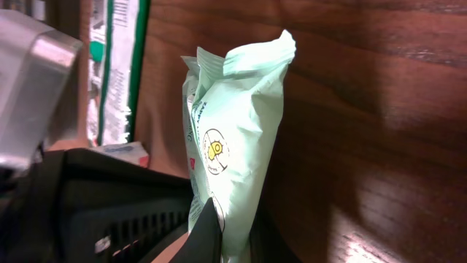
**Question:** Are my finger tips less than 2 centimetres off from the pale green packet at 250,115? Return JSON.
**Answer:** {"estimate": false}

